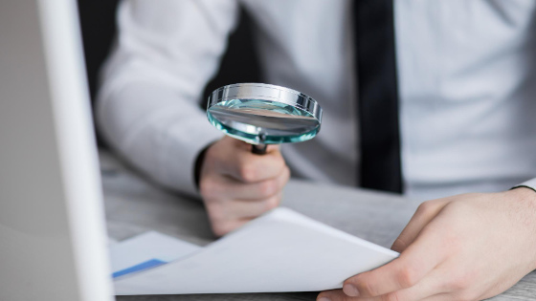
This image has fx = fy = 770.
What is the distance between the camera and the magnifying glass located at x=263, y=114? about 0.575 meters
